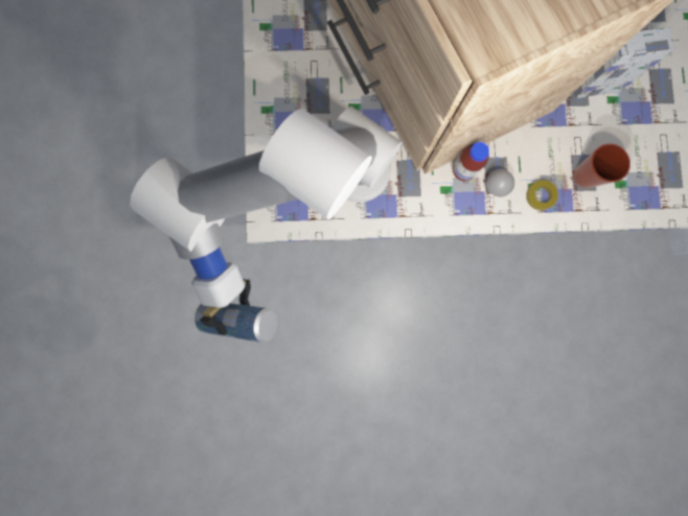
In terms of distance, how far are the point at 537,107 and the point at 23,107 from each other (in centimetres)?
154.2

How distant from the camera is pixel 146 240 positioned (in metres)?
1.652

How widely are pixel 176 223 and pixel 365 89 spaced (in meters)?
0.441

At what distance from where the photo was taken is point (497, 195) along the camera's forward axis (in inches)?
39.42

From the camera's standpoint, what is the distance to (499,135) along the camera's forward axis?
39.81 inches

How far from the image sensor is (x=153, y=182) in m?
0.719

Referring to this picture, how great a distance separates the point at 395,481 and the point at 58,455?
97.8 cm

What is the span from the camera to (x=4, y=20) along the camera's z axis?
171.0cm

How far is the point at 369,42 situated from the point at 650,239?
47.30 inches

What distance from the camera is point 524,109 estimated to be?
0.878 meters

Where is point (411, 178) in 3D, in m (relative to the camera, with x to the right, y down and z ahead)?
(0.130, -0.153, 1.034)

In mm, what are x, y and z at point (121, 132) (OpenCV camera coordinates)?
(-684, -389, 1680)

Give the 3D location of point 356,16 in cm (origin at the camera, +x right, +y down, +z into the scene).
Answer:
(2.1, -41.4, 91.9)

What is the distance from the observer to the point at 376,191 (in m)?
0.997

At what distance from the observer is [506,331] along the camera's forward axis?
1627mm

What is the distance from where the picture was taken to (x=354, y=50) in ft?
3.407

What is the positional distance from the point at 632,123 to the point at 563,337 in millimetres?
775
